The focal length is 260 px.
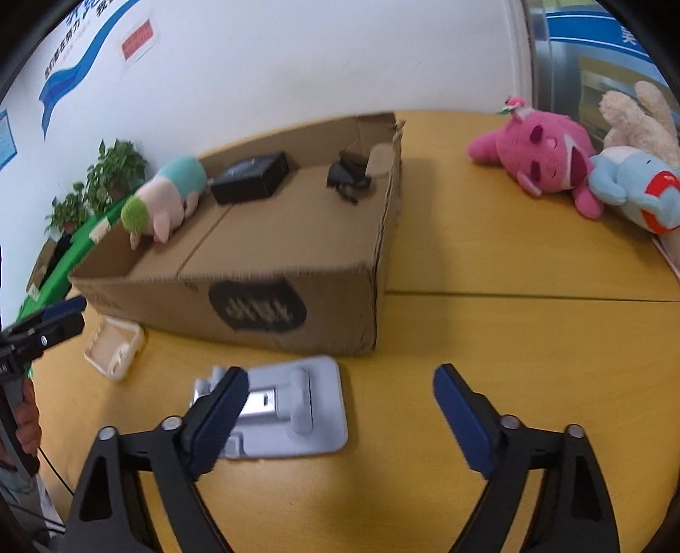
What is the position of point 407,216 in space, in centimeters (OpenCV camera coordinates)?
(7.4, -8.6, 27.0)

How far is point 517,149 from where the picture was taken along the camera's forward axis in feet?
0.78

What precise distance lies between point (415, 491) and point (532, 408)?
9.0cm

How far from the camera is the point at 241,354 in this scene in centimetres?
19.7

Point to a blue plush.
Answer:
(638, 192)

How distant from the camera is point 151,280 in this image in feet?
0.47

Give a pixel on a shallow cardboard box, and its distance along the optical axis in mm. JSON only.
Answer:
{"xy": [272, 294], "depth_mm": 129}

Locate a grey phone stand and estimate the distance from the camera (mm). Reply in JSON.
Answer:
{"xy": [298, 409], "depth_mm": 139}

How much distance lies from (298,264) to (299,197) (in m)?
0.14

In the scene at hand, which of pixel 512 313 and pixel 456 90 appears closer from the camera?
pixel 512 313

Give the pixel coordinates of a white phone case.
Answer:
(113, 347)

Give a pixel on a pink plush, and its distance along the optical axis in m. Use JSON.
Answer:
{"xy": [536, 149], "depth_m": 0.213}

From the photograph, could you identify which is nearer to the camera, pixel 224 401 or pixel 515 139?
pixel 224 401

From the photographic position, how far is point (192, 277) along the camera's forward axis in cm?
13.1

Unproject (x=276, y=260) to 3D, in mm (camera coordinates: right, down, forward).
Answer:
(-64, -35, 256)

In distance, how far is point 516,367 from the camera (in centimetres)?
14.2

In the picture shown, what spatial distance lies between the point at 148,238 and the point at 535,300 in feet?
1.82

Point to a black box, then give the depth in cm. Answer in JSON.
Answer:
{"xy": [251, 177], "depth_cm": 33.5}

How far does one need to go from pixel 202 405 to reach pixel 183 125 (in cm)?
123.3

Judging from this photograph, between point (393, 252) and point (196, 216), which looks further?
point (196, 216)

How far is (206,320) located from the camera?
172 millimetres

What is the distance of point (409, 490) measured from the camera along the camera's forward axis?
0.367 ft

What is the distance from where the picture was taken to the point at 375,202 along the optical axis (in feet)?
0.95
